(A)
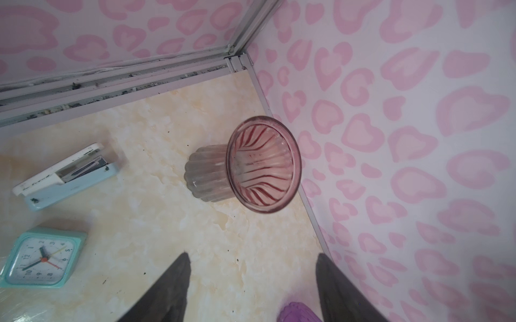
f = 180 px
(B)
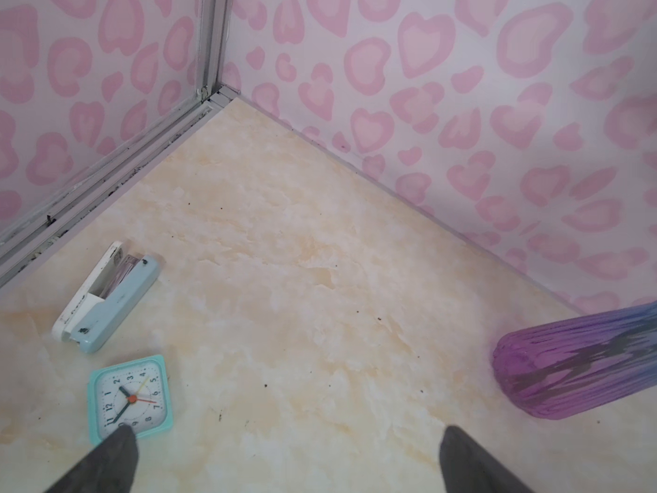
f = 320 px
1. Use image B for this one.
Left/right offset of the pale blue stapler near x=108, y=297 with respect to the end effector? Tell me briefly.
Estimate: 163 mm left.
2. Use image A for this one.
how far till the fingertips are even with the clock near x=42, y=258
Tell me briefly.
Roughly 94 mm ahead of the tips.
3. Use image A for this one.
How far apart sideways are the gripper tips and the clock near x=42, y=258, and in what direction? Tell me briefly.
263 mm left to line up with the clock near x=42, y=258.
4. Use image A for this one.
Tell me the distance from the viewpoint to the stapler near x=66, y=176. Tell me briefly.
Roughly 246 mm from the viewpoint.
